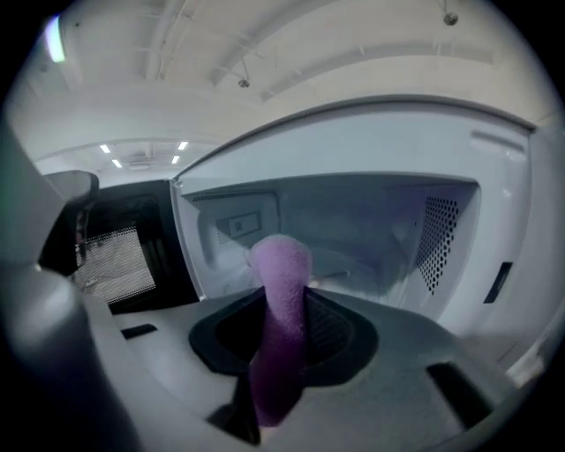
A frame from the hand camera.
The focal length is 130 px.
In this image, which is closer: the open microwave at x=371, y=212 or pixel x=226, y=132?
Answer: the open microwave at x=371, y=212
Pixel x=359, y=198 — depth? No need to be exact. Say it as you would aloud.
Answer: eleven inches
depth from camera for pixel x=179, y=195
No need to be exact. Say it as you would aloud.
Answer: seven inches
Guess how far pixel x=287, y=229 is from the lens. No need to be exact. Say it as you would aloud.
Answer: sixteen inches
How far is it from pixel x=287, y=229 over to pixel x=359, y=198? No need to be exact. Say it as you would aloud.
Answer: nine inches
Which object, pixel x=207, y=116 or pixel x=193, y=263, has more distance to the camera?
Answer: pixel x=207, y=116
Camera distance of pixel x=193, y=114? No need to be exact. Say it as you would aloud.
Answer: eighty-eight inches
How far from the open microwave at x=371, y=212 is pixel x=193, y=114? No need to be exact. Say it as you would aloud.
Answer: one hundred fifty-five inches
